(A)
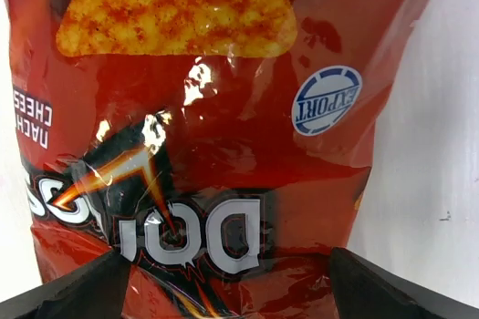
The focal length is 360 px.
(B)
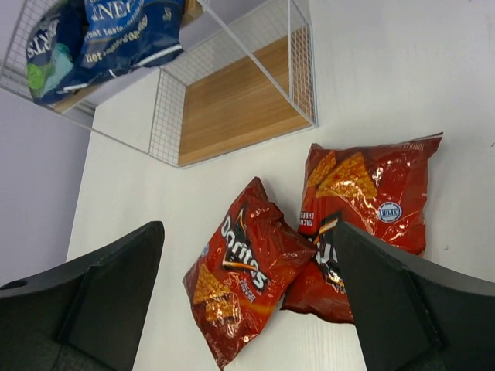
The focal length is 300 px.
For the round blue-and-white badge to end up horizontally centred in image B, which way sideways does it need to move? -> left
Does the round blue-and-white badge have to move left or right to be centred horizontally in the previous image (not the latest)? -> left
